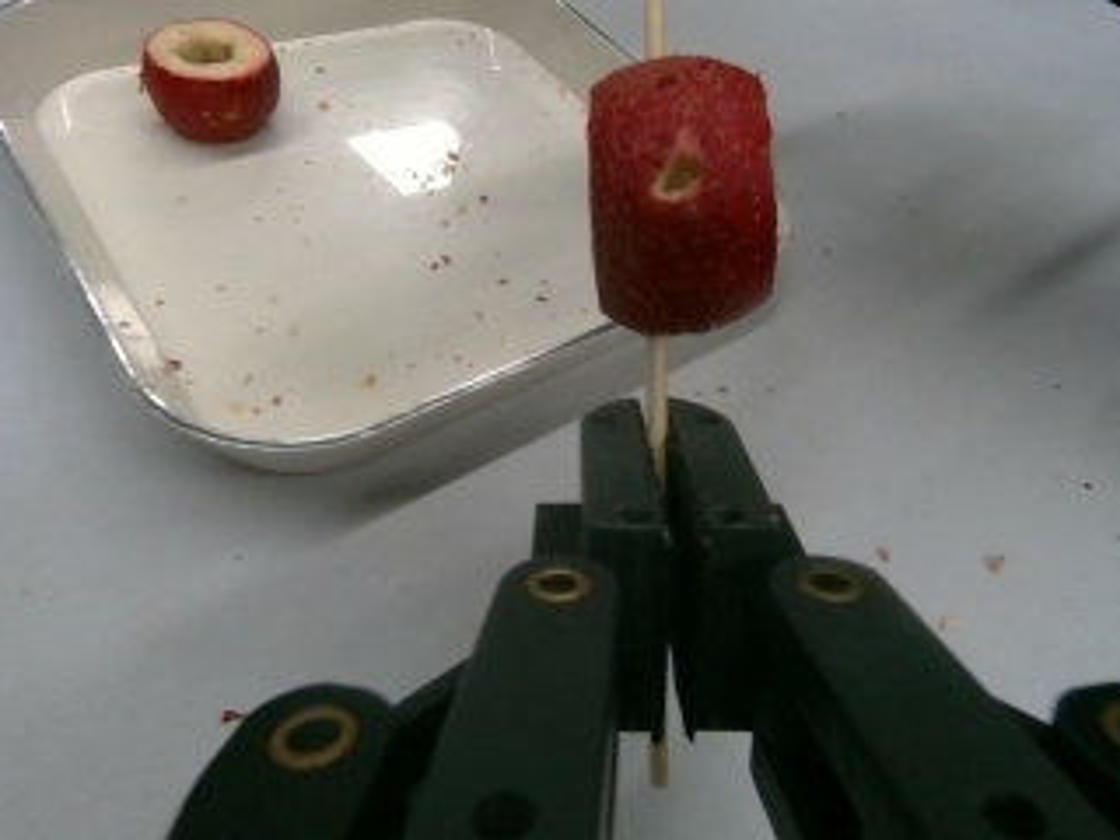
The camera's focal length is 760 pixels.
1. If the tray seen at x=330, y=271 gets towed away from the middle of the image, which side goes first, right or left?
Left
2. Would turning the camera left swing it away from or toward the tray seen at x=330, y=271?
Toward
